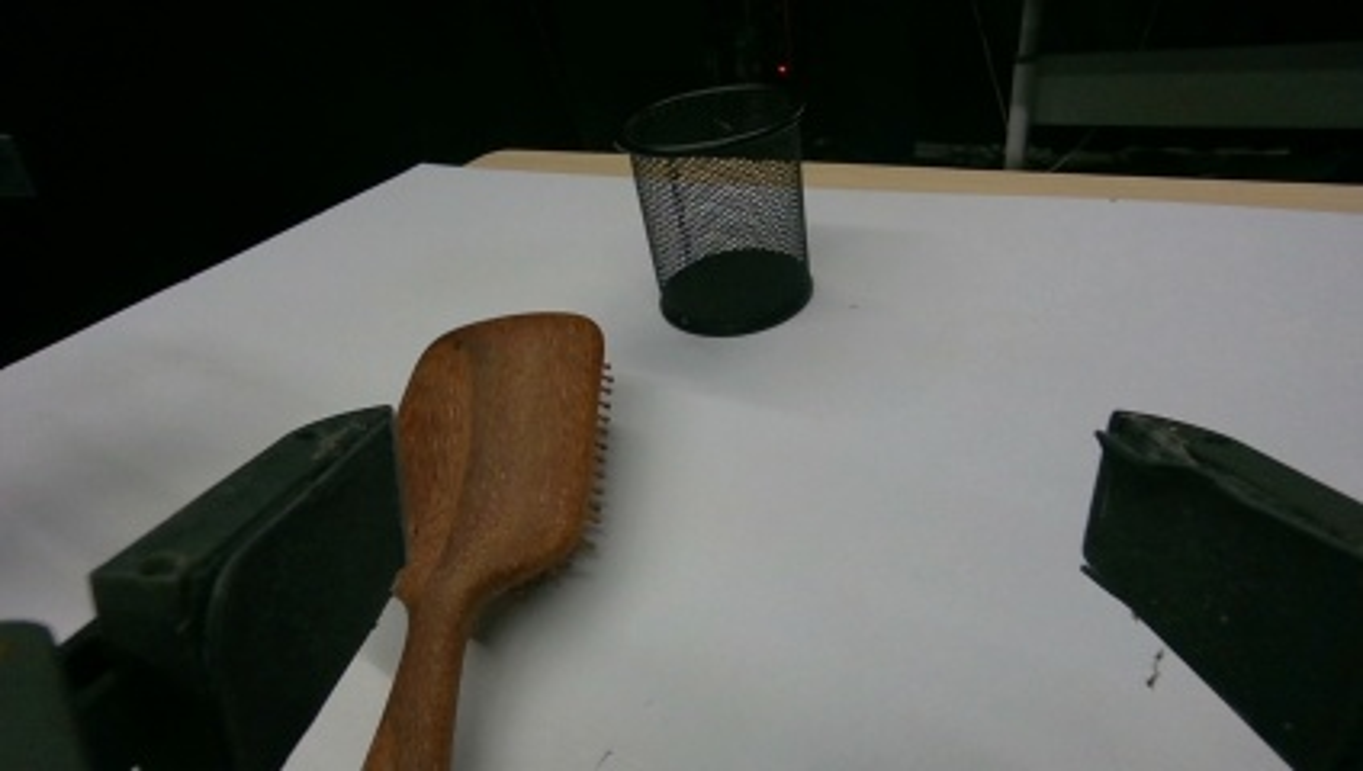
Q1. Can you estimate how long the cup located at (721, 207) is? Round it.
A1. 12 centimetres

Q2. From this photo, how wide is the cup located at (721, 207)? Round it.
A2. 8 centimetres

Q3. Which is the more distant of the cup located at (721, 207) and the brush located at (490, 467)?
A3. The cup

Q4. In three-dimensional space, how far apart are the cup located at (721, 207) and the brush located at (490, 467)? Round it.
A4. 16 centimetres

